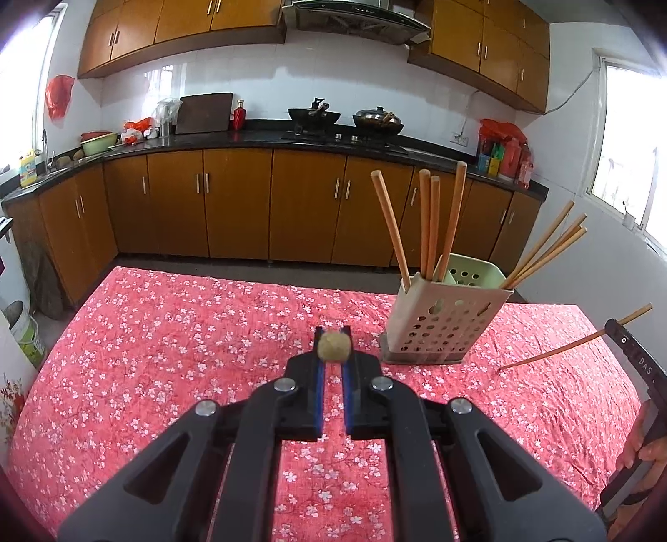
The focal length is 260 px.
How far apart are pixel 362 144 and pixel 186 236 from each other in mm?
1148

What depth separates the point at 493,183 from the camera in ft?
4.329

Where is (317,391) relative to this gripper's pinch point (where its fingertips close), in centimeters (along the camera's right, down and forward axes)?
(-0.4, 0.4, -5.3)

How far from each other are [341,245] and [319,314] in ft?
3.752

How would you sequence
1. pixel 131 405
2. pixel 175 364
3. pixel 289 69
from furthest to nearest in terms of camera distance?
pixel 289 69 → pixel 175 364 → pixel 131 405

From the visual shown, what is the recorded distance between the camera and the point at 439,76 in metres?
1.373

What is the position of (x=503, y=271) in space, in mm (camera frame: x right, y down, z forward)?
(1377, -8, 1734)

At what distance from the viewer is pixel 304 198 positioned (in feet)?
4.293

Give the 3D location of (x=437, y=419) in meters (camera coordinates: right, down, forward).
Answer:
(0.033, 0.047, 0.066)

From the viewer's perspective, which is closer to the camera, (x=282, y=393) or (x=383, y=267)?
(x=282, y=393)

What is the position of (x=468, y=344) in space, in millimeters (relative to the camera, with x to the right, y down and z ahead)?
(186, 98, 304)

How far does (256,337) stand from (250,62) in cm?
183.5

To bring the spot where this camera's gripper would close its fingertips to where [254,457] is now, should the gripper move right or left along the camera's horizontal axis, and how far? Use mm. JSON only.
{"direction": "left", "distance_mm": 18}

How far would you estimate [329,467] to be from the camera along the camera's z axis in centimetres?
19.5

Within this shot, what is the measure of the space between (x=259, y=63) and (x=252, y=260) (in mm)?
1376

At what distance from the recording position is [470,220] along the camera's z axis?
4.789 feet

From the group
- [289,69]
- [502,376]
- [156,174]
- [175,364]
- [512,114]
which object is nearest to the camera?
[175,364]

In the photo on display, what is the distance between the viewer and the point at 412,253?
5.184 ft

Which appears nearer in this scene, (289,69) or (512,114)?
(289,69)

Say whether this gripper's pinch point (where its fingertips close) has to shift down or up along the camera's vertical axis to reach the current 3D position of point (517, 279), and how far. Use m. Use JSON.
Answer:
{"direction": "up", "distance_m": 0.026}

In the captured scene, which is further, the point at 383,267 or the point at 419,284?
the point at 383,267

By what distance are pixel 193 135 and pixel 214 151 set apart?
0.493 m

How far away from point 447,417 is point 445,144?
2.108m

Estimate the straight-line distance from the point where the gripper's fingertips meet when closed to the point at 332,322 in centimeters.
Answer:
23.9

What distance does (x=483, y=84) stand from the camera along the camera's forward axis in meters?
1.236

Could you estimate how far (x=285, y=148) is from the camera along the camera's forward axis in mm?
1147

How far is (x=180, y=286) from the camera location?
14.64 inches
